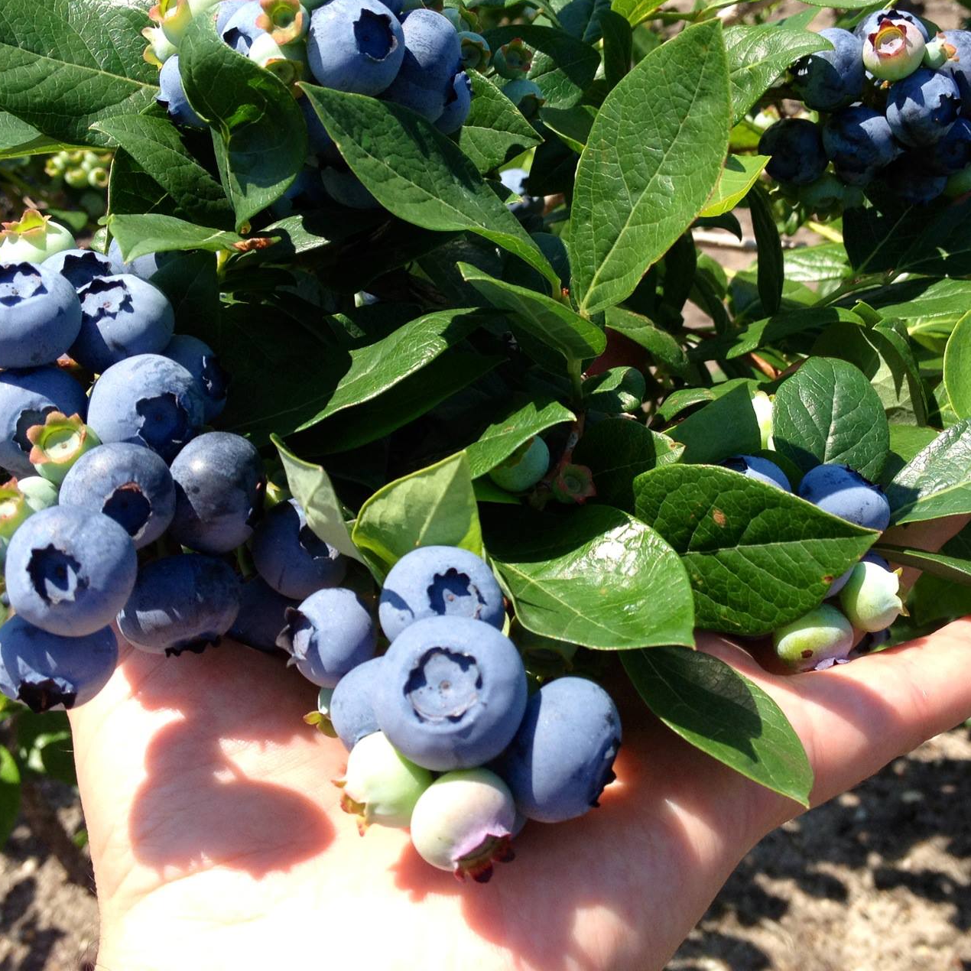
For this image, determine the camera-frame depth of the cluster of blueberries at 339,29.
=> 189mm
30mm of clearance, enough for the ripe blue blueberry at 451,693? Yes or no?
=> Yes
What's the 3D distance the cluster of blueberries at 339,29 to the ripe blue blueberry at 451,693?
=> 80mm
